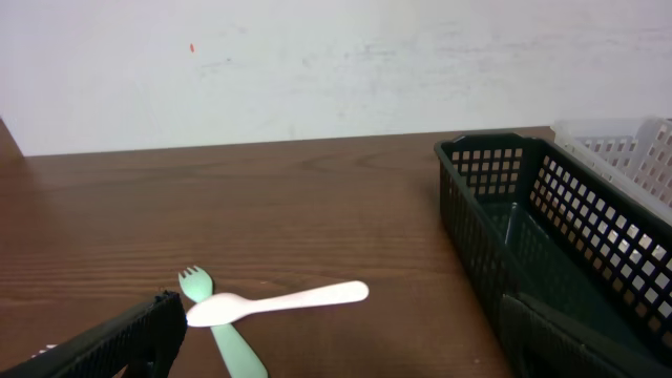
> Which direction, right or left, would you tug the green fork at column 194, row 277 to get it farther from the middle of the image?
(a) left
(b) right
(a)
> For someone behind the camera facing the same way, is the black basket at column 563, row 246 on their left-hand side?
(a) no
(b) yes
(a)
